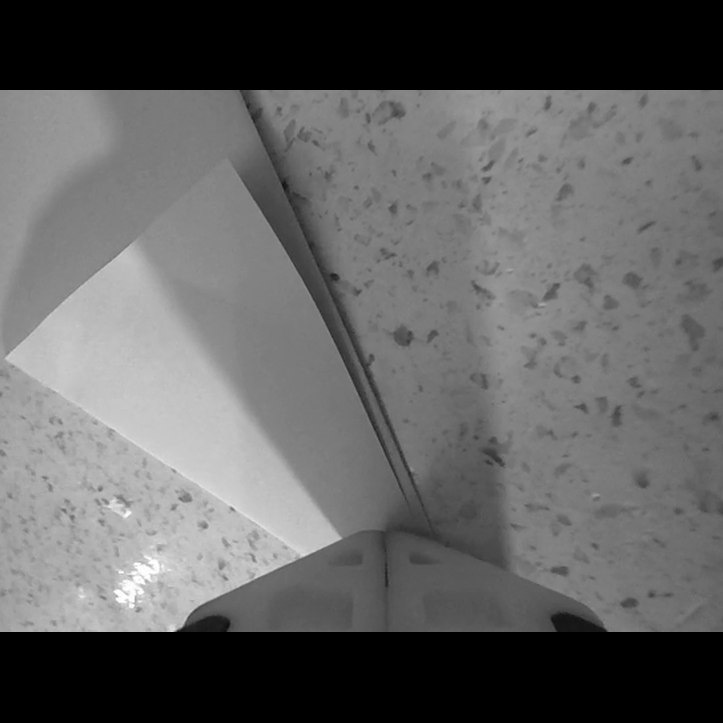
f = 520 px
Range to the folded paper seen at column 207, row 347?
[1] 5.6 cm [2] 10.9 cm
2
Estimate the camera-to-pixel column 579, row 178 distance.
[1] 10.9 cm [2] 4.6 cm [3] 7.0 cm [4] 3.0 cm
3
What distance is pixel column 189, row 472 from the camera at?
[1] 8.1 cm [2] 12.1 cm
2
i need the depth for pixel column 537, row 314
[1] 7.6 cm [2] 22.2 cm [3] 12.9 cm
1
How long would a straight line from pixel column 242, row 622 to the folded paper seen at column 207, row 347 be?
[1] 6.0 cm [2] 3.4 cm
1
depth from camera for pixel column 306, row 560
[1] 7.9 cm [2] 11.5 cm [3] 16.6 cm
1
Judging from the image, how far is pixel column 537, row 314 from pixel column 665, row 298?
1.7 cm.
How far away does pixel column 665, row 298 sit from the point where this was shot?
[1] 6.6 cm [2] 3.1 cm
1
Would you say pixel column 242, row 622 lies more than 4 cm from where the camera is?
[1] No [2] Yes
2
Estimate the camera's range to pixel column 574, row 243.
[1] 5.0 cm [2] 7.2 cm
2
